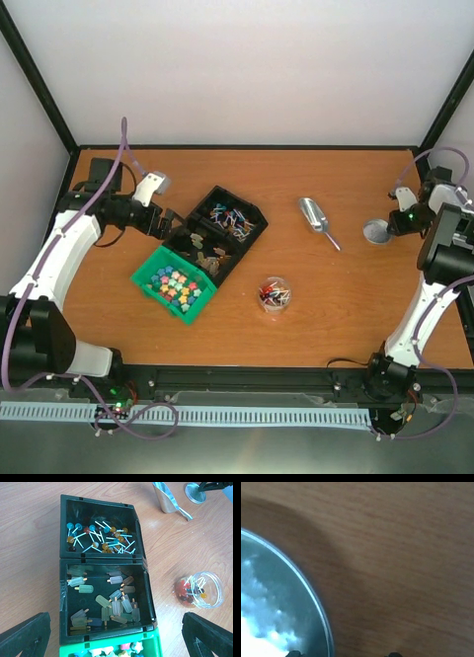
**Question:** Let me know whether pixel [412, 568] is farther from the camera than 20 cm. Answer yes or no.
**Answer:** no

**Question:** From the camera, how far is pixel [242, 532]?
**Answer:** about 8.6 cm

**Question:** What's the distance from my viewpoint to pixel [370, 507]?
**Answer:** about 8.9 cm

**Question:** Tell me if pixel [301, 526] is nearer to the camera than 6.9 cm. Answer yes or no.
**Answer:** no

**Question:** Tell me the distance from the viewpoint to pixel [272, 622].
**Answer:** about 9.6 cm

